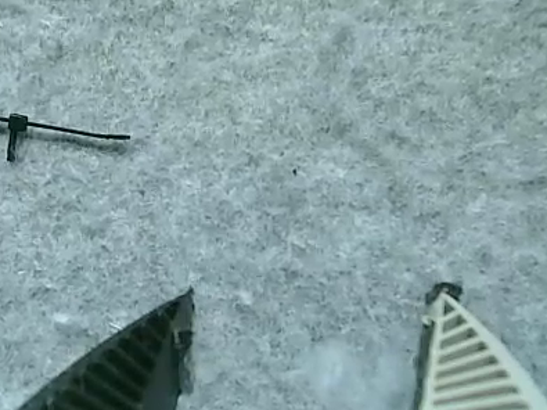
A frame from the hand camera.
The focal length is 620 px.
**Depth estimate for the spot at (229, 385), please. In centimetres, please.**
16.9 cm

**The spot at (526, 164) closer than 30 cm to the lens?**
yes

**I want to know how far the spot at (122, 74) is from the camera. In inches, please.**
7.2 in

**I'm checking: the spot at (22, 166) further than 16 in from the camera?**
no

